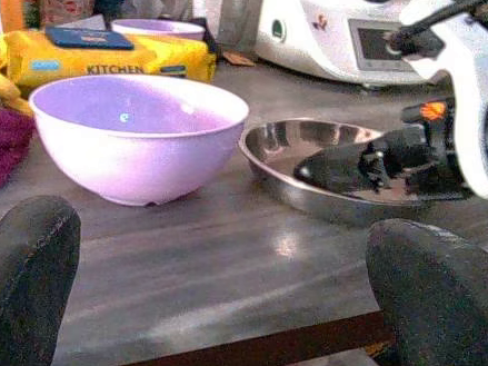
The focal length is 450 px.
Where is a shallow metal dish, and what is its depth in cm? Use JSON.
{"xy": [272, 147], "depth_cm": 36.3}
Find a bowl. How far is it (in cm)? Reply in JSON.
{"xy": [139, 139], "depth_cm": 24.6}
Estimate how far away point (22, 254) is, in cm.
7.3
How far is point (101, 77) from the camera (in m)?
0.35
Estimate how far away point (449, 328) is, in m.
0.07
